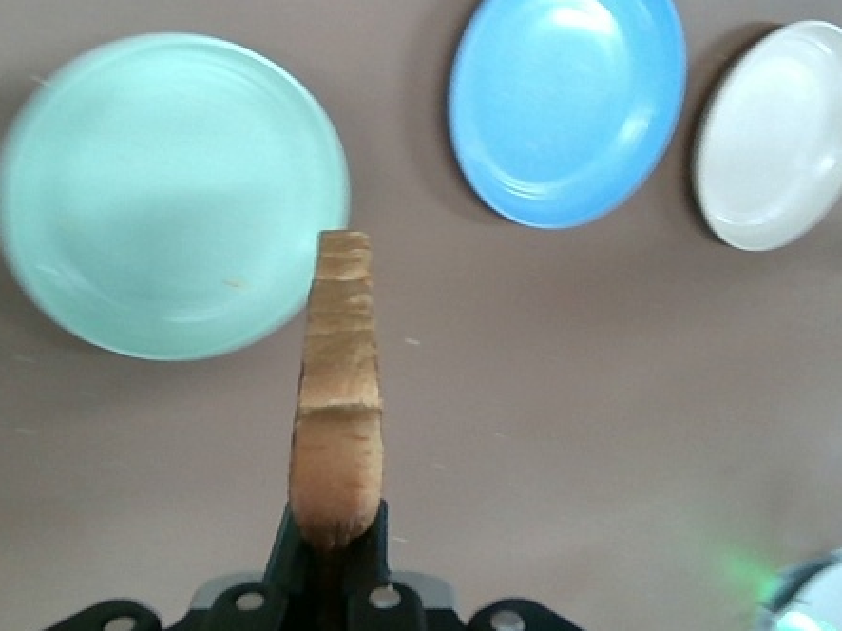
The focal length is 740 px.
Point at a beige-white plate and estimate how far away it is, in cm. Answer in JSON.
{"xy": [782, 137], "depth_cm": 65.4}
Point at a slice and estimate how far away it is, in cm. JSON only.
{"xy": [339, 407], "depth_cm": 12.8}
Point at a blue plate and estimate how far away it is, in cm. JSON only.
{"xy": [565, 86], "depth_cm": 53.6}
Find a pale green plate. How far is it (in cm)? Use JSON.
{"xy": [149, 208], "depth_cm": 44.7}
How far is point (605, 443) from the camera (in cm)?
70.8
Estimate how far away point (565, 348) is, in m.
0.641
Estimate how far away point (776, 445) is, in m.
0.834
